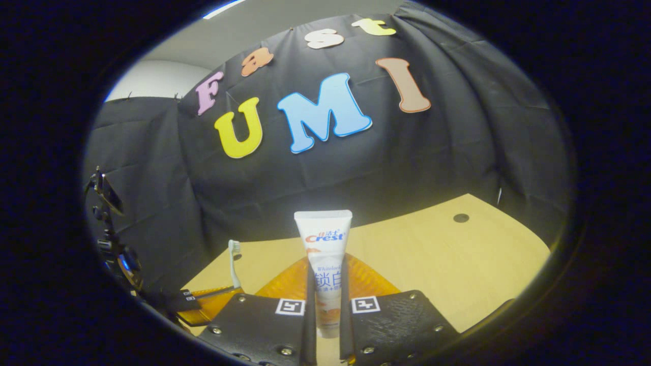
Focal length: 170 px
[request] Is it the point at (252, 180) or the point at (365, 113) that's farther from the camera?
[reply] The point at (252, 180)
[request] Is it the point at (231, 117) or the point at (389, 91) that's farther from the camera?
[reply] The point at (231, 117)
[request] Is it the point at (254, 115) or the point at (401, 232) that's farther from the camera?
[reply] The point at (254, 115)
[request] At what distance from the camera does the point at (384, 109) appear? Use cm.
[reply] 51.5 cm
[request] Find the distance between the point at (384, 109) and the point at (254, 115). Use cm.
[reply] 56.6 cm
